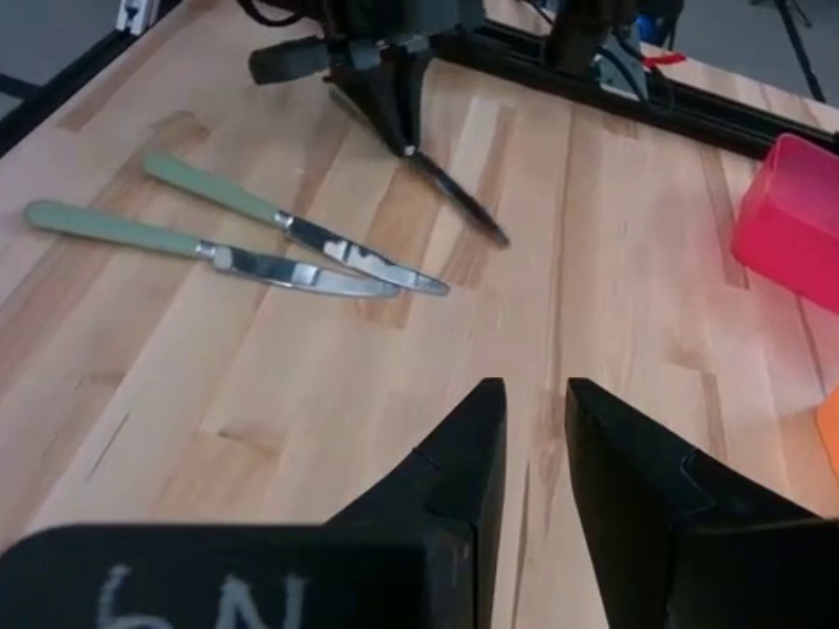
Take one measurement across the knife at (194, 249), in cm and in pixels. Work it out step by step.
Actual size ≈ 21.7 cm
Opposite edges: (27, 209), (387, 296)
Size in the image = √((387 - 27)² + (296 - 209)²) = 370 px
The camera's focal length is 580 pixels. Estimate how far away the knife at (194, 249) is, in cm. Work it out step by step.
Distance from the camera = focal length × actual size / size in the image = 580 × 21.7 / 370 = 34.0 cm
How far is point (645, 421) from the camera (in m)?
0.086
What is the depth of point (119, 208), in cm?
35.9
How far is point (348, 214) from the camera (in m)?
0.408
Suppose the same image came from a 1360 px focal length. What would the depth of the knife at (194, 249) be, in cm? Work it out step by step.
Distance from the camera = focal length × actual size / size in the image = 1360 × 21.7 / 370 = 79.8 cm
